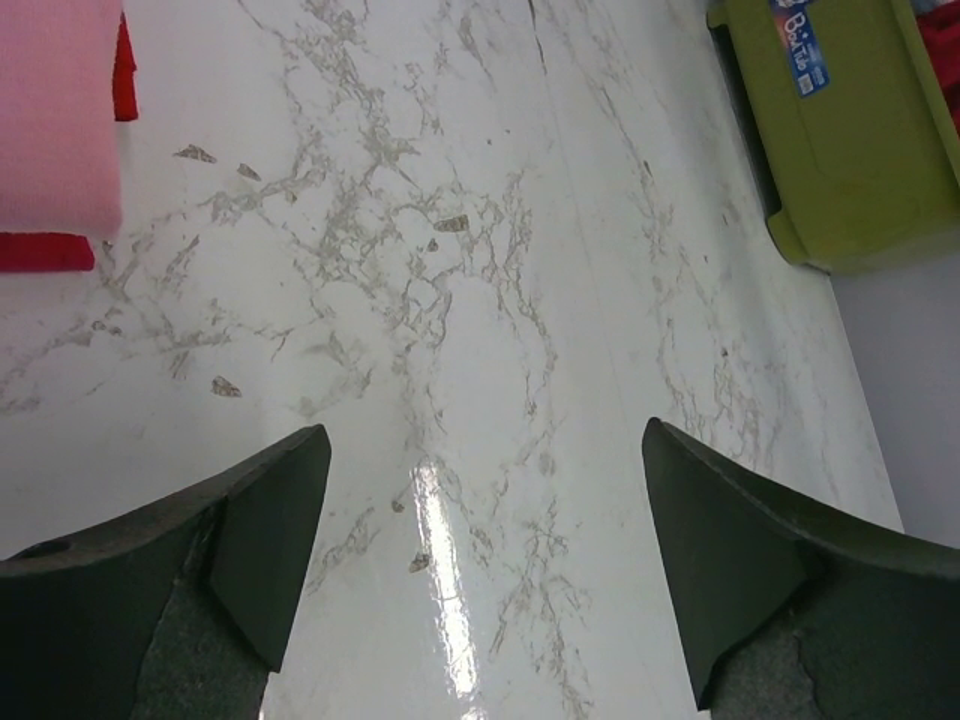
For alignment with the red cloth at [24, 251], what lateral step should the arm take (cm)? No need to be exact. Probably 13 cm to the left.
If the hand keeps moving straight where it points, how far until the fingertips are level with the red cloth at [24, 251] (cm)? No need to be exact. That'd be 5 cm.
